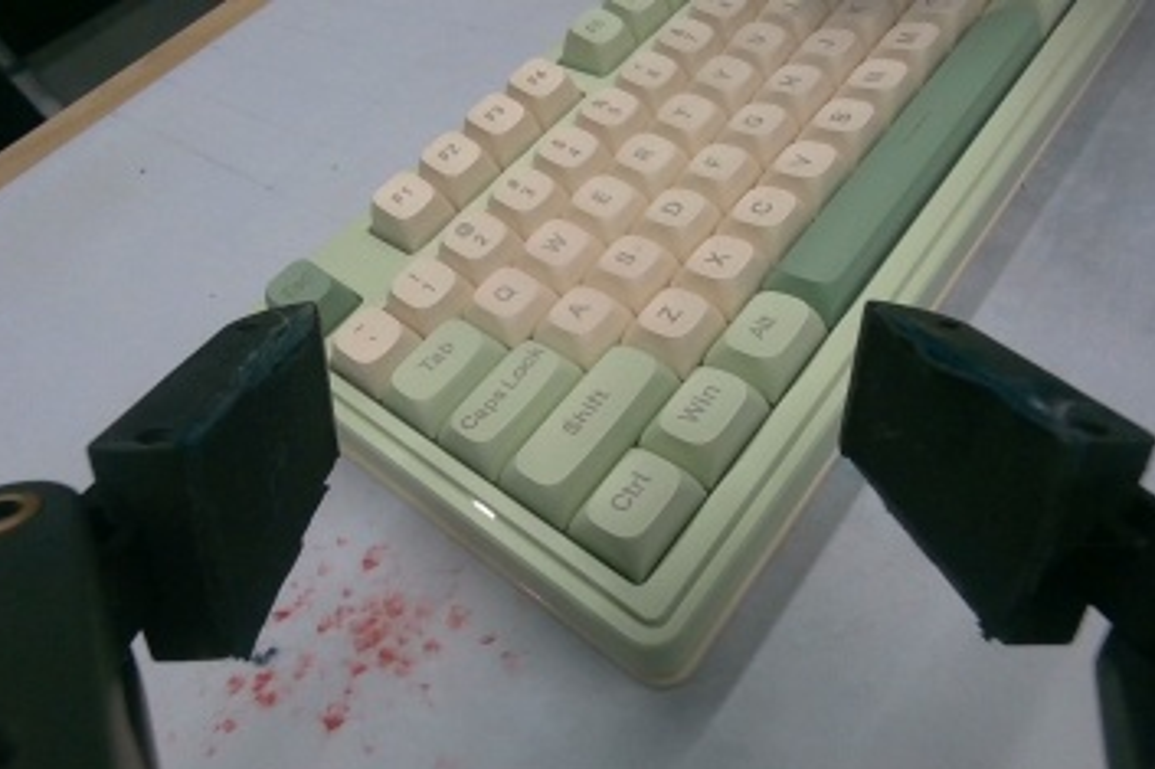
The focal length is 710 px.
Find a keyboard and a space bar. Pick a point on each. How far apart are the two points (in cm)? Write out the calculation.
Keyboard: at (734, 171), depth ~ 17.8 cm
Space bar: at (829, 263), depth ~ 15.6 cm
Difference in the image plane ~ 3.1 cm
Depth difference = 17.8 - 15.6 = 2.2 cm
Distance = sqrt(difference in the image plane**2 + depth difference**2) = sqrt(3.1**2 + 2.2**2) = 3.8 cm
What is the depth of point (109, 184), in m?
0.32
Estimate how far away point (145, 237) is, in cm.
28.4
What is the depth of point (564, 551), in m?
0.14
